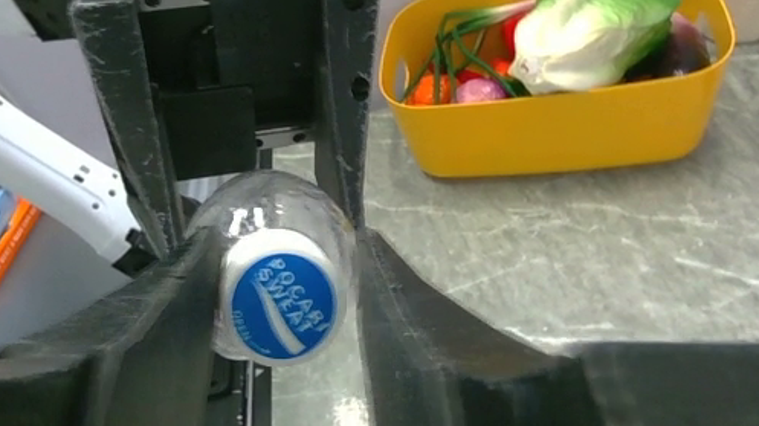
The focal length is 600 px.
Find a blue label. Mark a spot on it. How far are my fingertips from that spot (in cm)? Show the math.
Where the fingertips would meet: at (287, 242), depth: about 14.9 cm
Blue label: at (286, 304), depth: about 14.3 cm
Forward = object depth - fingertip depth = 14.3 - 14.9 = -0.6 cm
Right of the fingertips: about 0.0 cm
Down from the fingertips: about 1.4 cm
Total distance = sqrt(forward^2 + right^2 + down^2) = sqrt((-0.6)^2 + 0.0^2 + 1.4^2) = 1.5 cm
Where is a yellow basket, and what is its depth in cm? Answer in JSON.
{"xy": [652, 121], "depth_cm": 52.3}
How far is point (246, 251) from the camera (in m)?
0.145
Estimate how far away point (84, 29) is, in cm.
20.1
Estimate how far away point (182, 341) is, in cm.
10.0
